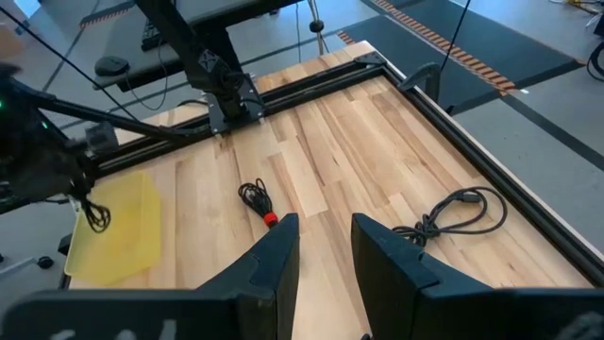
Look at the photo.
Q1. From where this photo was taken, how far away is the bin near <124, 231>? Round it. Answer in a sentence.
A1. Along the camera's viewing axis, the bin near <124, 231> is 0.6 m out.

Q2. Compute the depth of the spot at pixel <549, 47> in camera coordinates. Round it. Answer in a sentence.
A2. The z-distance from the camera to the spot at pixel <549, 47> is 2.0 m.

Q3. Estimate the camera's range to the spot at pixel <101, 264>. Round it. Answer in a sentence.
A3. From the lens, the spot at pixel <101, 264> is about 0.5 m away.

